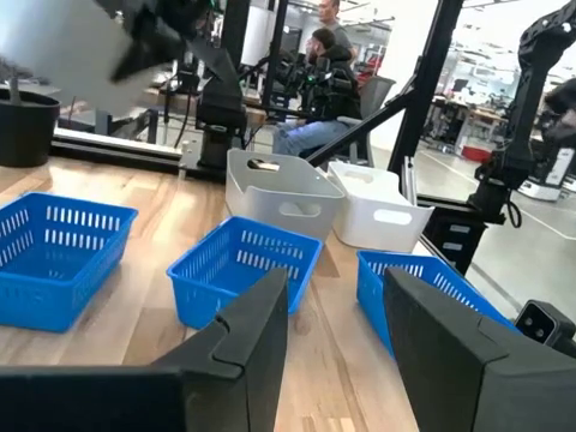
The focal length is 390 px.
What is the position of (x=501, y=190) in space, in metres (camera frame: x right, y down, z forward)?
(0.472, -0.057, 0.837)

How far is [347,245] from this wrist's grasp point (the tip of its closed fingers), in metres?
0.49

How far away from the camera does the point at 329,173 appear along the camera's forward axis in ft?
2.32

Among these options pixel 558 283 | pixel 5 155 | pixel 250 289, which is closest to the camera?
pixel 250 289

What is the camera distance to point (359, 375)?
33.6 centimetres

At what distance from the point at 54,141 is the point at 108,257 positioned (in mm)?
449

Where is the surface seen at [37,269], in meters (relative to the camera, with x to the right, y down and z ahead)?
(-0.244, 0.052, 0.387)

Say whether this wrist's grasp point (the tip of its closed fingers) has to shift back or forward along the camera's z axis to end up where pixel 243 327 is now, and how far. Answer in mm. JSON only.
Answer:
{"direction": "back", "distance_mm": 39}

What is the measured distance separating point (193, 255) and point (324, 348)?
15.1cm

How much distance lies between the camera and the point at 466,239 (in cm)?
86.0

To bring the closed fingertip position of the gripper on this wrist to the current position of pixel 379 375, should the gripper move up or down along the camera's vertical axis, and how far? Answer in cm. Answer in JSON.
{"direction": "down", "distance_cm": 12.2}

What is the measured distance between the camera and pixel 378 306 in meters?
0.39

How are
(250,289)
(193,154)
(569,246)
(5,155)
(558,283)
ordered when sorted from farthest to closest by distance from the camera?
(569,246) > (558,283) > (193,154) > (5,155) > (250,289)

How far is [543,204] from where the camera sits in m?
5.06

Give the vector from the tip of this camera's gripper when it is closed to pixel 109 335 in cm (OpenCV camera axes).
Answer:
(-16.2, 7.8, 21.5)

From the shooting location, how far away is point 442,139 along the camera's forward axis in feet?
13.74

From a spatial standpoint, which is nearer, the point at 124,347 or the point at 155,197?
the point at 124,347

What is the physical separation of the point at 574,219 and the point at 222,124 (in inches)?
214.76

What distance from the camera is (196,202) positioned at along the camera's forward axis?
2.061ft

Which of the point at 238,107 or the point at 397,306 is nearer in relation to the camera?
the point at 397,306

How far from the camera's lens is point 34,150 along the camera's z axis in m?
0.61

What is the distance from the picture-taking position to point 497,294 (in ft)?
8.30

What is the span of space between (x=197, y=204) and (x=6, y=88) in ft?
1.14

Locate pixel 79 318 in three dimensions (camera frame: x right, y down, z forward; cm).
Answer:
(-17.7, 8.7, 33.6)

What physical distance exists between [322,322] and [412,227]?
0.25 metres

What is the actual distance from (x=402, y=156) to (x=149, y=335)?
1.979 ft

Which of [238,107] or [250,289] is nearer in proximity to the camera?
[250,289]
